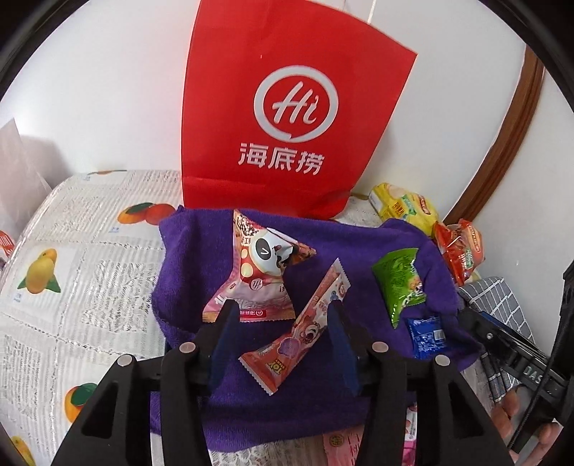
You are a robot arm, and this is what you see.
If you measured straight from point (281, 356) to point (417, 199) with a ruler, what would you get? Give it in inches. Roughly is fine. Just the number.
15
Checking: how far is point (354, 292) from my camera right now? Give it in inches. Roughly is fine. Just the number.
9
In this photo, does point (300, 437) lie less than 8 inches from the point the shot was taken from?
Yes.
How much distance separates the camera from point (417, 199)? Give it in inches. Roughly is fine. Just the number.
15
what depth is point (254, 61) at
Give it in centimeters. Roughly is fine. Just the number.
14
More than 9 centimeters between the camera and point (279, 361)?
Yes.
